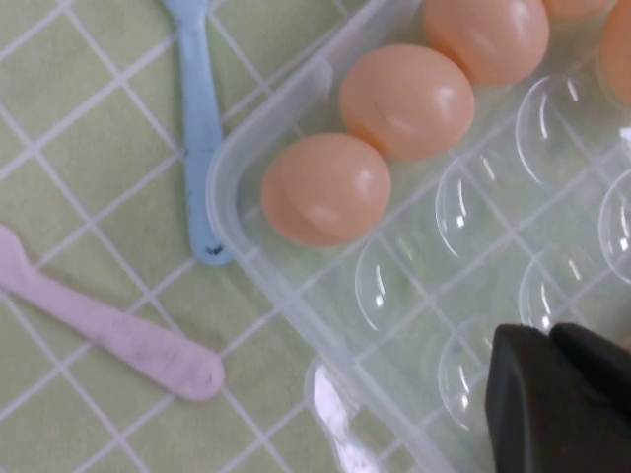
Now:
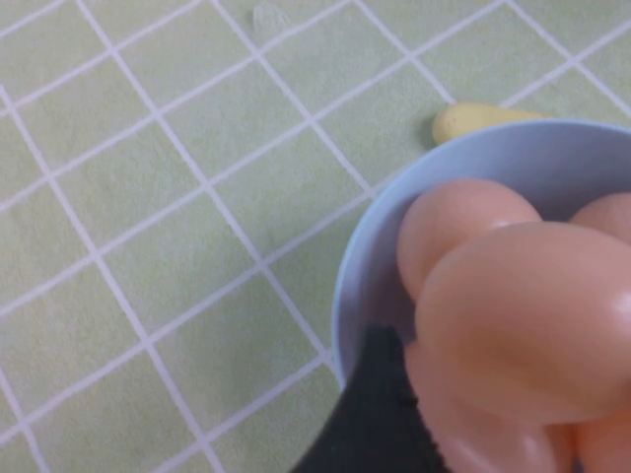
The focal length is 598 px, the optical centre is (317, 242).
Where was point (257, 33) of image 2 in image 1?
out of view
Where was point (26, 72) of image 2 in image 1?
out of view
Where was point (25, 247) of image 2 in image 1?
out of view
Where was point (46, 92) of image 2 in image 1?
out of view
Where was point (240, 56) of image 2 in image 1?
out of view
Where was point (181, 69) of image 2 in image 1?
out of view
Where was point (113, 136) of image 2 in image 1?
out of view
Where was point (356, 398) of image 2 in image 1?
on the gripper
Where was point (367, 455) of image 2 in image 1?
on the gripper
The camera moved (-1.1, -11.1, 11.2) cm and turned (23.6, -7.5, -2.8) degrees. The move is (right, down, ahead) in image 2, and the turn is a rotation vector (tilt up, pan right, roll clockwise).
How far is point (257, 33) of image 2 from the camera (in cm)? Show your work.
In image 1: out of view, so can't triangulate
Depth by eye ~ 27.6 cm
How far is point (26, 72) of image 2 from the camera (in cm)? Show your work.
In image 1: out of view, so can't triangulate
Depth by eye ~ 28.1 cm
